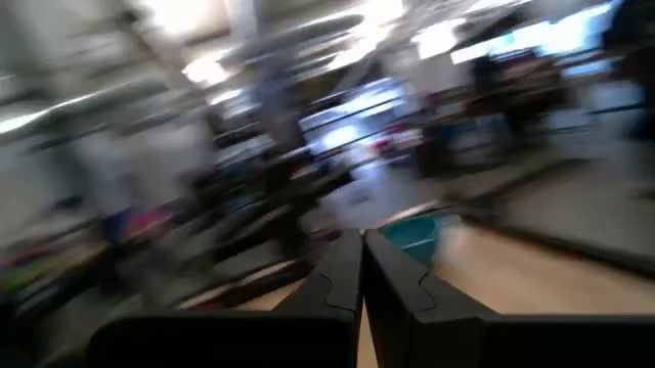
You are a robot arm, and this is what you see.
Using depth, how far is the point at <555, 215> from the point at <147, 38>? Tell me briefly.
The point at <555, 215> and the point at <147, 38> are 12.8 ft apart.

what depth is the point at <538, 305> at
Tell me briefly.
Relative to the camera, the point at <538, 305> sits at a depth of 1.3 ft.

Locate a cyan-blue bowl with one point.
<415, 233>

